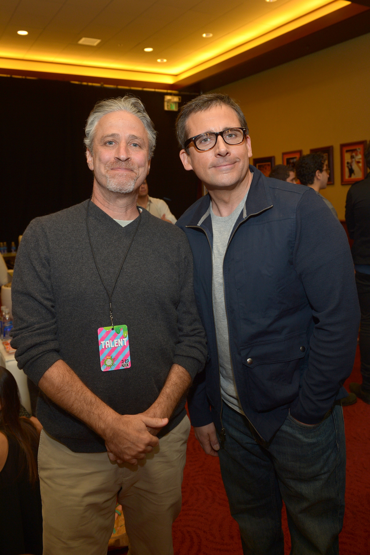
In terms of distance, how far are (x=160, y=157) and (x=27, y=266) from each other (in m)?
8.01

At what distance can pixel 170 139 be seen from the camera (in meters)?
8.91

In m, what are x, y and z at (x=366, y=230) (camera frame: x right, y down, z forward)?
(1.36, -0.36, 3.11)

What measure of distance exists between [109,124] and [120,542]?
1851 millimetres

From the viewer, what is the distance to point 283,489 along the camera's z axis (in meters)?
1.42

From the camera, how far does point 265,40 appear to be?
20.1 feet

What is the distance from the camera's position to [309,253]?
4.04 feet

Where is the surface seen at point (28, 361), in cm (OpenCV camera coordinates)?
(-47, 25, 125)

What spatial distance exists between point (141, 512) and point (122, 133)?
1.35m

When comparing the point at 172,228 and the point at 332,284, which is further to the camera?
the point at 172,228

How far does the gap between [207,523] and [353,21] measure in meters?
5.38

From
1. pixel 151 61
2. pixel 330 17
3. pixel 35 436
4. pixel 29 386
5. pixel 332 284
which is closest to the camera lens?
pixel 332 284

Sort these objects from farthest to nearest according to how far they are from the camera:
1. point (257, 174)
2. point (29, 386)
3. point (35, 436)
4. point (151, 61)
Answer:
point (151, 61), point (29, 386), point (35, 436), point (257, 174)

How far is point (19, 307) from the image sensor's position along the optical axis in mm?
1270

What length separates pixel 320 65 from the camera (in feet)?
19.3

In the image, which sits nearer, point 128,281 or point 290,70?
point 128,281

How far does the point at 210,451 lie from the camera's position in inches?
64.7

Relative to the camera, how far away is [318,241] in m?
1.22

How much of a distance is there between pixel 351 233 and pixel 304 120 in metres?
3.57

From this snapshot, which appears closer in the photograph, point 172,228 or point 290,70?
point 172,228

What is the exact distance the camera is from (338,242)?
3.97ft

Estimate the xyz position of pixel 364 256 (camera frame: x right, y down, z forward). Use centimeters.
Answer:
(135, -16, 311)

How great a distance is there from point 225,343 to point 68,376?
1.75 feet
